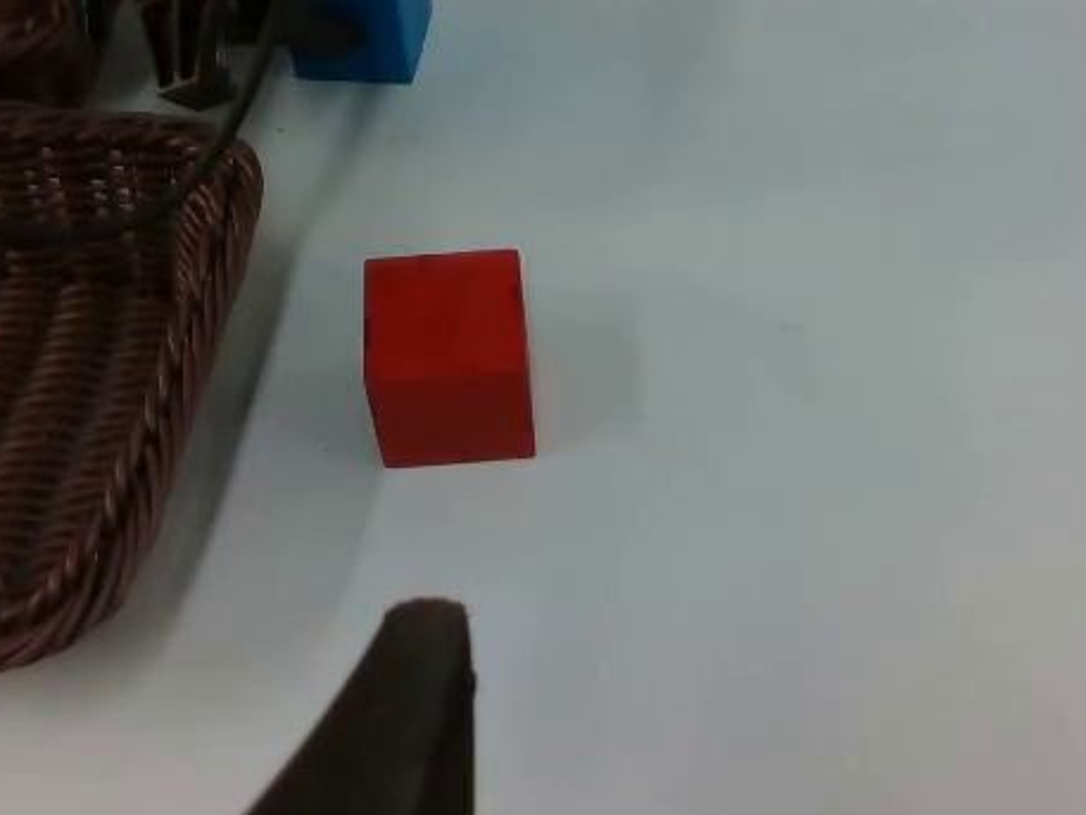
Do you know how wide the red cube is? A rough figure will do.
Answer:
about 5 cm
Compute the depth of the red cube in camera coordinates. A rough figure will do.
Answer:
about 43 cm
